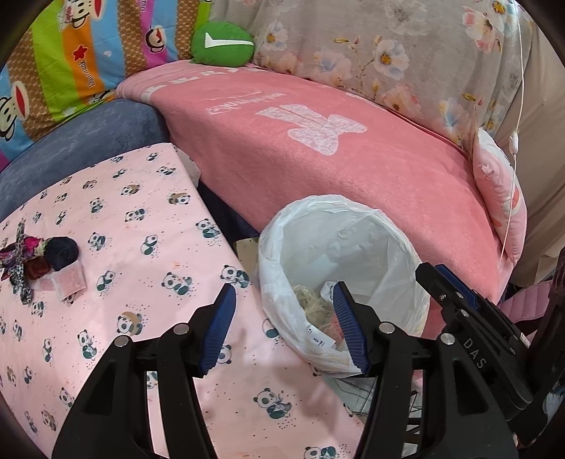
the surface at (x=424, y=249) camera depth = 12.6 in
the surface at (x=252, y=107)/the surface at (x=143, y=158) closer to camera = the surface at (x=143, y=158)
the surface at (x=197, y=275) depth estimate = 9.4 in
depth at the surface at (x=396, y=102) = 28.6 in
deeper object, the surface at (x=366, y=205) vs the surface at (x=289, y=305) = the surface at (x=366, y=205)
